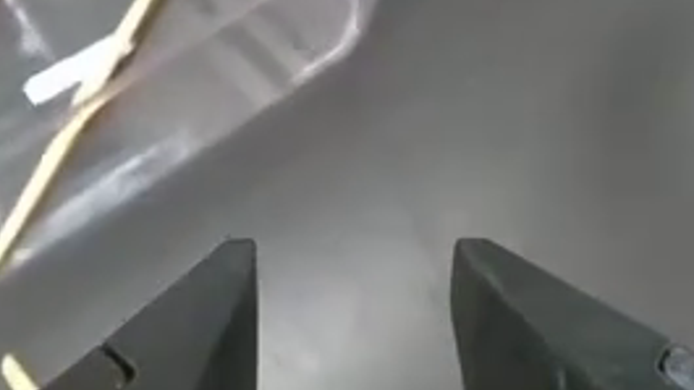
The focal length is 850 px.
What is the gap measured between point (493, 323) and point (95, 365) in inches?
1.68

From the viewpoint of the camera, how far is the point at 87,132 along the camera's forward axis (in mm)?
298

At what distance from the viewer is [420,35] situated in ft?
1.073

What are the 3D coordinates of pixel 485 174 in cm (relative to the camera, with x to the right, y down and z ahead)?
(4.8, -0.8, 30.5)

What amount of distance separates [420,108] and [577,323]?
0.774 ft

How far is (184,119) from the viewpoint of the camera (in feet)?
0.995

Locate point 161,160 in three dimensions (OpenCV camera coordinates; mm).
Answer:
(-66, -12, 296)

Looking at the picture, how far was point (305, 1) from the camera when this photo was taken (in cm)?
32.6

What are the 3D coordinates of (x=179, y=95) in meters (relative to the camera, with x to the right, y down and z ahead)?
(-0.062, -0.037, 0.306)

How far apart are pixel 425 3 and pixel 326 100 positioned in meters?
0.060

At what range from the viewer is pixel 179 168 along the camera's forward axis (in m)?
0.297

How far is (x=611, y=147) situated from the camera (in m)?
0.313

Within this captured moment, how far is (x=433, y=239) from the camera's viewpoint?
0.965ft

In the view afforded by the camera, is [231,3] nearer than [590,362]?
No

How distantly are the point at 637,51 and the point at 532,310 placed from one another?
0.270 m

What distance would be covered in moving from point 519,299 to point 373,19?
253 millimetres

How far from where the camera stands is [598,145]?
1.029 ft

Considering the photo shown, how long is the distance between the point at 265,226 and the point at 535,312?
0.211m

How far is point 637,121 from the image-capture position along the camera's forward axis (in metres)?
0.319
